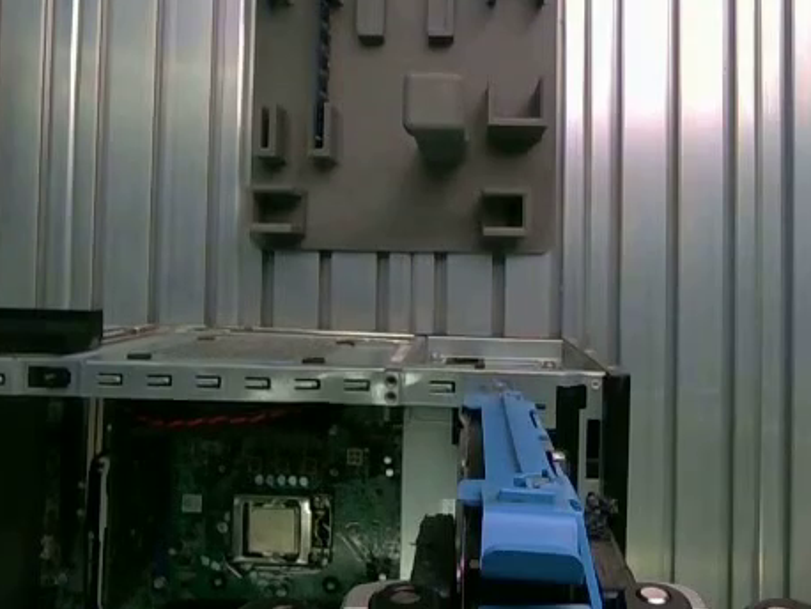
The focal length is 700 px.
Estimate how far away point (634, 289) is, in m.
0.481
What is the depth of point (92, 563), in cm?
39.0
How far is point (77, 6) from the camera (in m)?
0.488
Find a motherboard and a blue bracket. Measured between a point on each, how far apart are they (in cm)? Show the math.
Motherboard: pixel (220, 505), depth ≈ 46.0 cm
Blue bracket: pixel (532, 537), depth ≈ 12.1 cm
Gap in the image plane ≈ 21.2 cm
Depth gap = 46.0 - 12.1 = 33.9 cm
Total distance = sqrt(gap in the image plane^2 + depth gap^2) = sqrt(21.2^2 + 33.9^2) = 40.0 cm
